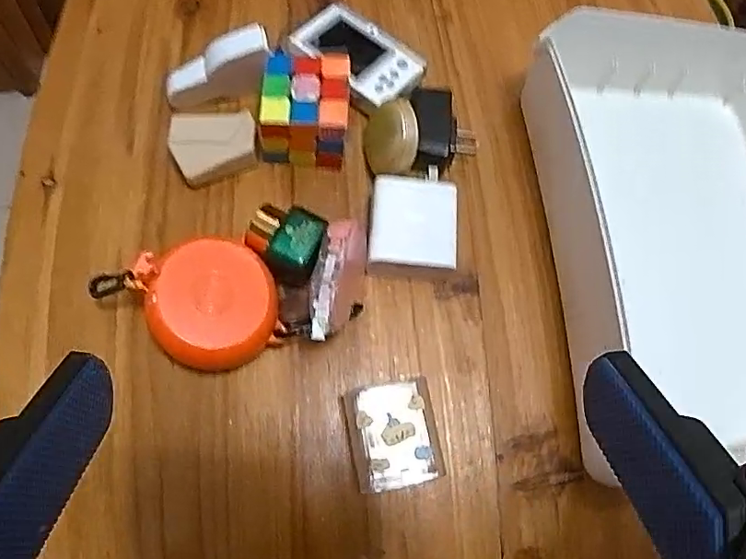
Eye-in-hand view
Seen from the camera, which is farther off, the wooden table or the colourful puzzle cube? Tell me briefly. The colourful puzzle cube, I'd say.
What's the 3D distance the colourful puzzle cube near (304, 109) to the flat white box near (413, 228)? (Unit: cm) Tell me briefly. Close to 9.8cm.
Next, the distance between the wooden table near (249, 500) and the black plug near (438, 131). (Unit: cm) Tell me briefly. Looks like 26.4cm.
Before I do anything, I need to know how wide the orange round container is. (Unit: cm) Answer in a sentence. I'd say 7.5cm.
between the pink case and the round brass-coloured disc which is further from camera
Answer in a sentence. The round brass-coloured disc is further.
